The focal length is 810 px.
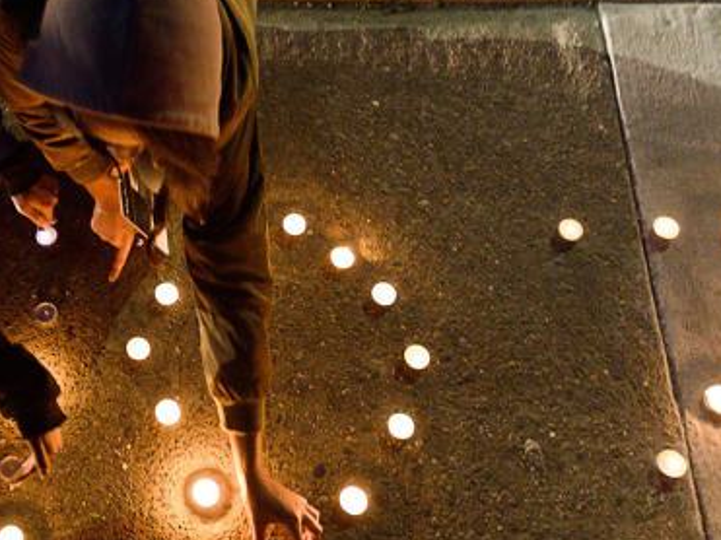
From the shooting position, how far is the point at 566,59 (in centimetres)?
362

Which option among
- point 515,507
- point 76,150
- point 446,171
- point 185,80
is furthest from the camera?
point 446,171

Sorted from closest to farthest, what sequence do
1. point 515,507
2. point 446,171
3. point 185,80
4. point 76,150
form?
point 185,80, point 76,150, point 515,507, point 446,171

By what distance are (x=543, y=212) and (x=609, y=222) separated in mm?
231

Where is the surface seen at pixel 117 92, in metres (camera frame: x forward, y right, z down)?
(1.19, -0.37, -0.27)

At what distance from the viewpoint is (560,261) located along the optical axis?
3200 millimetres

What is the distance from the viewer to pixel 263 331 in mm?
1910

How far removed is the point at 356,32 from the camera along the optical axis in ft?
11.6

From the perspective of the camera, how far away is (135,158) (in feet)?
5.42

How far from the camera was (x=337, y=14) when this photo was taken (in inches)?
141

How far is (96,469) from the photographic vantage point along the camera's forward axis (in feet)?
8.44

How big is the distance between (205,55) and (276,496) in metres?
1.37

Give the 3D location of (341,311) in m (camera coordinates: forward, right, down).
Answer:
(2.97, -0.09, 0.15)

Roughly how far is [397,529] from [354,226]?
1.10 meters

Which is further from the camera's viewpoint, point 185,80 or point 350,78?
point 350,78

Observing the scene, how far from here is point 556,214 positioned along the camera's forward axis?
329 cm

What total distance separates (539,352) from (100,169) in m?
1.63

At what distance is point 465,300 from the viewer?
121 inches

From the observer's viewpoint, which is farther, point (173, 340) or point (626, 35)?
point (626, 35)

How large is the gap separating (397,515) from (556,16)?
7.24 ft

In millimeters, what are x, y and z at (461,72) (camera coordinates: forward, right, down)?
(3521, 364, -791)

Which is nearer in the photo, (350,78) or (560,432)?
(560,432)

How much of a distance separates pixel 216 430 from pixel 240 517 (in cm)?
30
